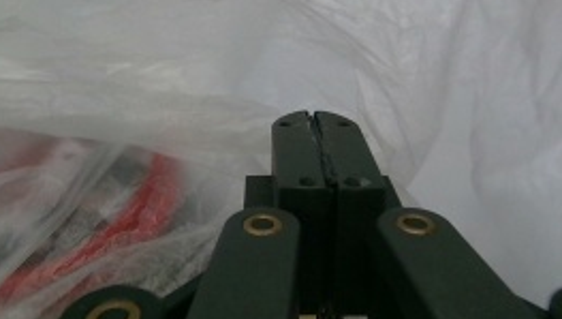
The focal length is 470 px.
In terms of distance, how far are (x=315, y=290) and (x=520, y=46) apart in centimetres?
19.2

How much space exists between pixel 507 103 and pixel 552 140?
0.026 m

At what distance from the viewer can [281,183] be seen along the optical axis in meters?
0.082

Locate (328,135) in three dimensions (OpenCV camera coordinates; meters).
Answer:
(0.010, -0.005, 0.099)

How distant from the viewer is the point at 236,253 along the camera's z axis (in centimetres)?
6.8

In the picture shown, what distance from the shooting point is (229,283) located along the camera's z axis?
62 millimetres

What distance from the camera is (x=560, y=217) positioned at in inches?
6.68

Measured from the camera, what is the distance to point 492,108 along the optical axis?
0.675ft

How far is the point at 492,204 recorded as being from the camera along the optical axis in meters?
0.180

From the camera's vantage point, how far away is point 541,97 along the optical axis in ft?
0.668

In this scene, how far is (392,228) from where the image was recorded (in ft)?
0.238

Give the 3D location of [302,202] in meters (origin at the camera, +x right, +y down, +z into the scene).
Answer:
(0.004, 0.007, 0.082)

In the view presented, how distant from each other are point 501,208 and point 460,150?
1.20 inches

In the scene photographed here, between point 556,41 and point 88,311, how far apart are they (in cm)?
23.7

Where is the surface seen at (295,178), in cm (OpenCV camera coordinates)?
(0.3, 0.3, 8.4)

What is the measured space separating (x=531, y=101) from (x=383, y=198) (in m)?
0.158

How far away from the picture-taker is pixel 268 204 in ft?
0.295

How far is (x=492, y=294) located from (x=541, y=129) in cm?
16.3
